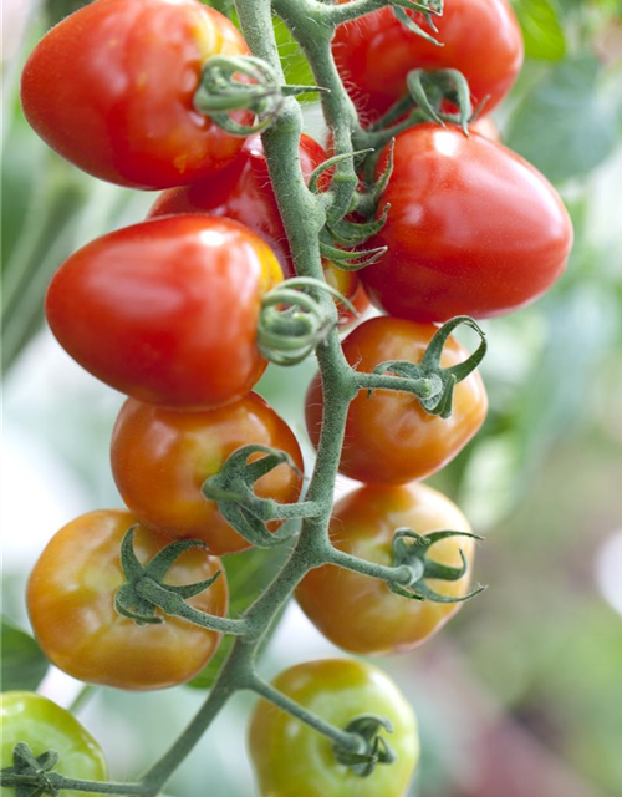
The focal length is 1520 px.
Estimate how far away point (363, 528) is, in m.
0.34
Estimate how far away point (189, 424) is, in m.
0.30
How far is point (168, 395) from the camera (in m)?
0.27
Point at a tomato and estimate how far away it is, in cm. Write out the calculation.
Location: (168, 308)
Endpoints: (46, 313), (260, 305)
Span in pixels = √((260 - 46)² + (313 - 305)²) = 214 px
Real span ≈ 3.8 cm
Depth = focal length · real span / span in pixels = 1520 · 3.8 / 214 = 27.0 cm
